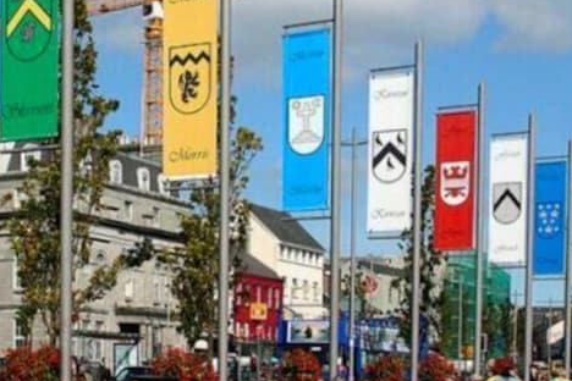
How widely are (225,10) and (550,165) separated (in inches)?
674

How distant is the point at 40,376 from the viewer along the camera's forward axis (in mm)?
21740

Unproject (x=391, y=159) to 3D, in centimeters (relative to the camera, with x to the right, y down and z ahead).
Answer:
(198, -59, 2870)

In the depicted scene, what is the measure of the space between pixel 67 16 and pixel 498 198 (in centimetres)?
1630

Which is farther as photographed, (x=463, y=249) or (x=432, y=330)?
(x=432, y=330)

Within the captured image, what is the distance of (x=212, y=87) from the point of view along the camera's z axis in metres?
23.5

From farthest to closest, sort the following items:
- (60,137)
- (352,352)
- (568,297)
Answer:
1. (352,352)
2. (568,297)
3. (60,137)

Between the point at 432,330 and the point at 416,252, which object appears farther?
the point at 432,330

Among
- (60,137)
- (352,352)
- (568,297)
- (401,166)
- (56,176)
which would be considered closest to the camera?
(60,137)

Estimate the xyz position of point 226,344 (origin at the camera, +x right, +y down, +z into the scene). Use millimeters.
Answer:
(-932, 2428, 23971)

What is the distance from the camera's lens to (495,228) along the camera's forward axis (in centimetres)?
3534

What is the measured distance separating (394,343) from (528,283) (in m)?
28.2

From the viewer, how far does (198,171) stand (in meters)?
23.6

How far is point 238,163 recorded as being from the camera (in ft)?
148

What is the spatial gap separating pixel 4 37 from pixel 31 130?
4.74ft

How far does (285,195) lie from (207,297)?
2035 cm

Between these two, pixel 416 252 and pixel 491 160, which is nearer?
pixel 416 252

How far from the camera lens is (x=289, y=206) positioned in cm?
2591

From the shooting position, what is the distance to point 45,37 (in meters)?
20.8

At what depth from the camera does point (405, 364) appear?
32.8 m

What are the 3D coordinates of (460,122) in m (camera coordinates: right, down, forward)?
(3.67, -1.43, 32.38)

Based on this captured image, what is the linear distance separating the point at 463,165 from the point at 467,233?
1458 millimetres

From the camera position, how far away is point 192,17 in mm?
23555
